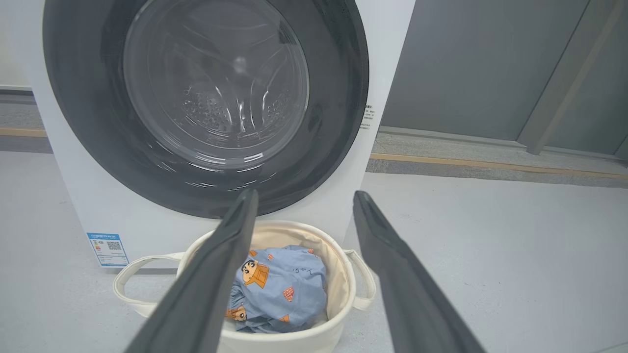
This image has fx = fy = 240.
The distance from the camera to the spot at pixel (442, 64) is 161.4 cm.
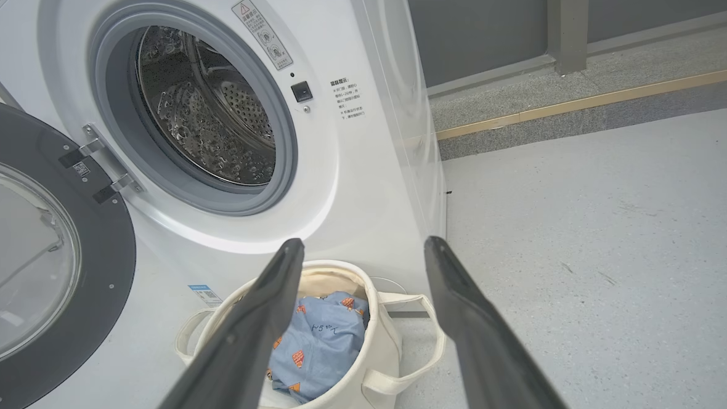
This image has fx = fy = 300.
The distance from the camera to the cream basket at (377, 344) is 42.2 cm.
